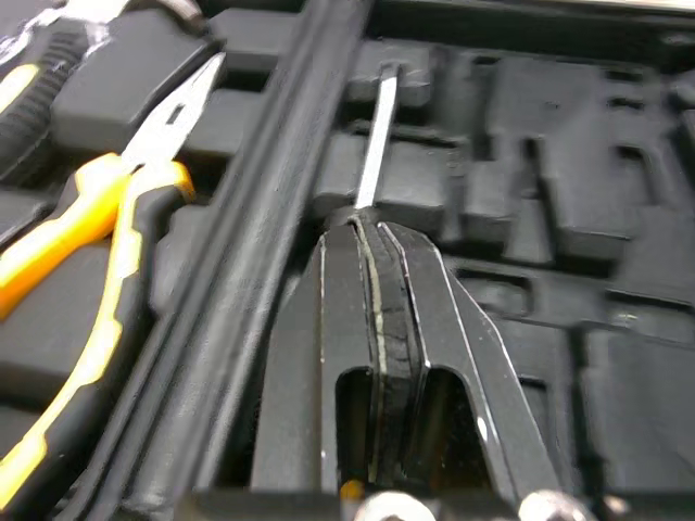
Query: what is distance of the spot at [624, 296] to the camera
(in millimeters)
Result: about 125 millimeters
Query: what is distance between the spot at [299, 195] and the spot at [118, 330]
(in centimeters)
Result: about 5.9 centimeters
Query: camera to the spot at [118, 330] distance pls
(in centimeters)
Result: about 10.1 centimeters
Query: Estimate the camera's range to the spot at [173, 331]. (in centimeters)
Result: about 10.1 centimeters
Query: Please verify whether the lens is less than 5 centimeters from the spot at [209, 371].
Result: no
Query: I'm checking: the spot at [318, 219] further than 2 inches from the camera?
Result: yes
